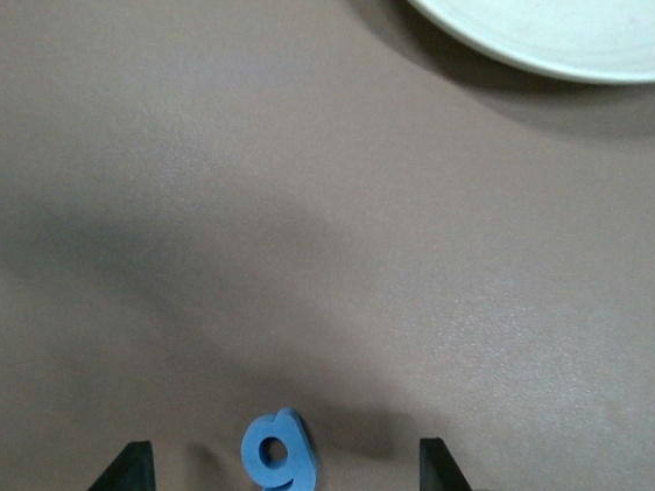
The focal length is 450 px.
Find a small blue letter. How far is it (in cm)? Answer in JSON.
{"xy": [287, 478], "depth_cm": 16.0}
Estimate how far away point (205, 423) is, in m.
0.169
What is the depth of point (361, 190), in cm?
16.9
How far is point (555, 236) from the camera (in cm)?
16.5
